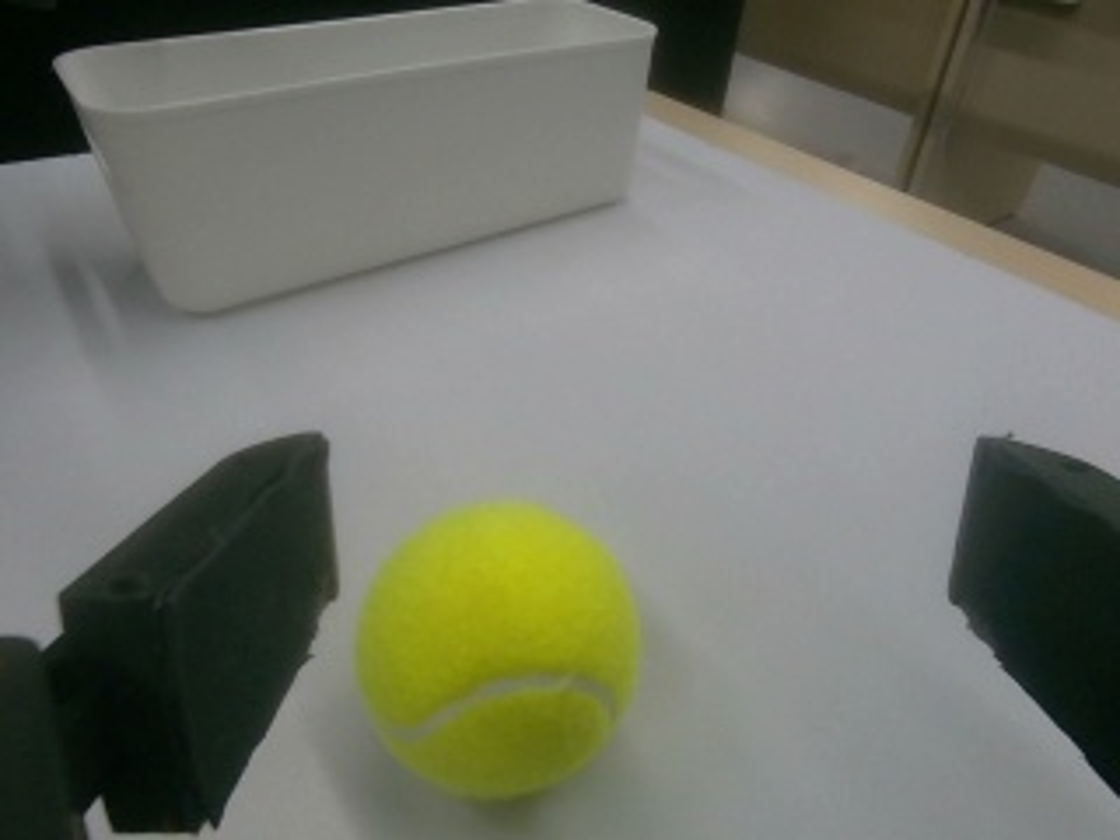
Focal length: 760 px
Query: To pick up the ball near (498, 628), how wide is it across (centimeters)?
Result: About 6.1 centimeters.
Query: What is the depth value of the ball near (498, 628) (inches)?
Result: That's 5.9 inches.
